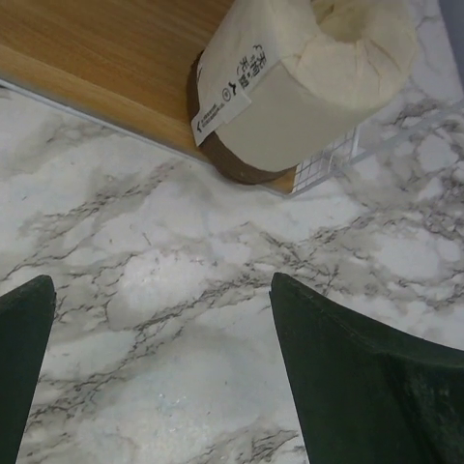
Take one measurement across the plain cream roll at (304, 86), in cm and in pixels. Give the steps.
Physical span: about 12.6 cm
Edge pixels: (197, 86), (402, 86)
Apparent span = 402 - 197 = 205 px
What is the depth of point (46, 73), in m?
0.27
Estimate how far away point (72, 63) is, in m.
0.27
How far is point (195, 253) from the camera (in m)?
0.29
